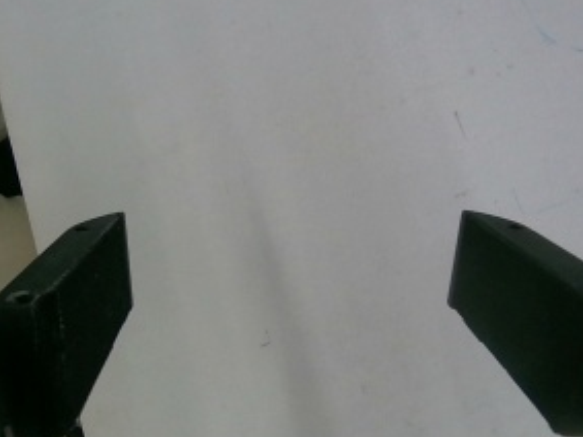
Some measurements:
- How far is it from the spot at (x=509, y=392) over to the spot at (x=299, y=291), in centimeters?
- About 11.5 cm apart.
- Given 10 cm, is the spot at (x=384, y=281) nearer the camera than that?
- no
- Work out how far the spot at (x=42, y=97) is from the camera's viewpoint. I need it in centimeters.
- It's about 23.6 cm away.
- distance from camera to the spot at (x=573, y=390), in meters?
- Depth: 0.074 m.
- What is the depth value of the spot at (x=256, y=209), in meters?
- 0.236 m, roughly.
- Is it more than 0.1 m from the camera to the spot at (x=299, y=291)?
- yes
